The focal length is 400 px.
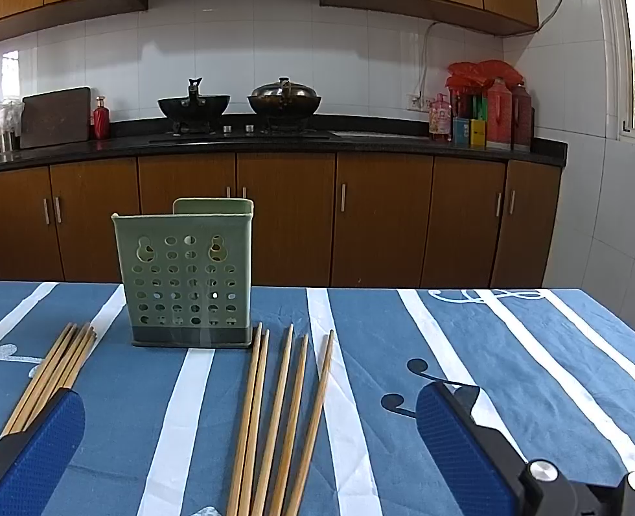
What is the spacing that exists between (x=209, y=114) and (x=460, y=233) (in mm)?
1183

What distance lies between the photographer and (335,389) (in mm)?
349

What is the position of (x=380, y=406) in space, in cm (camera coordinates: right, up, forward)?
(5.7, -12.7, 32.7)

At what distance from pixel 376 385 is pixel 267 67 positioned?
1.85 meters

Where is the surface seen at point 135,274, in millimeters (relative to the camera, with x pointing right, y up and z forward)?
(-174, -15, 356)

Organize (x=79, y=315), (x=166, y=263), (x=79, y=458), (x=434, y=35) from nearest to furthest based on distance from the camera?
(x=79, y=458) < (x=166, y=263) < (x=79, y=315) < (x=434, y=35)

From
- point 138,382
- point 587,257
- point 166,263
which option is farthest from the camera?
point 587,257

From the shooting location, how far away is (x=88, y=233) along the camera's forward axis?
55.44 inches

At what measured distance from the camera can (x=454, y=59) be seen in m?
1.98

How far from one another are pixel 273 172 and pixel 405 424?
1275mm

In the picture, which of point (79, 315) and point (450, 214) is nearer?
point (79, 315)

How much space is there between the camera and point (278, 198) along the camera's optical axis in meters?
1.51

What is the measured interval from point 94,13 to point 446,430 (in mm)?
2197

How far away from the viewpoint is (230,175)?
56.99 inches

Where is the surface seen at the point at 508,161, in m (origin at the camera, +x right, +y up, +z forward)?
(0.870, 0.428, 1.616)

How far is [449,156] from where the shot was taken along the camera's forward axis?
1.57 metres

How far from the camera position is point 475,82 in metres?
1.82

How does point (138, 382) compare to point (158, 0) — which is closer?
point (138, 382)

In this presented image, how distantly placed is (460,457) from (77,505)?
0.801 feet

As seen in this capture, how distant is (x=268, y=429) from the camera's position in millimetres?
287

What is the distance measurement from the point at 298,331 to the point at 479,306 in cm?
26.6

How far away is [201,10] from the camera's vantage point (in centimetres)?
168.7
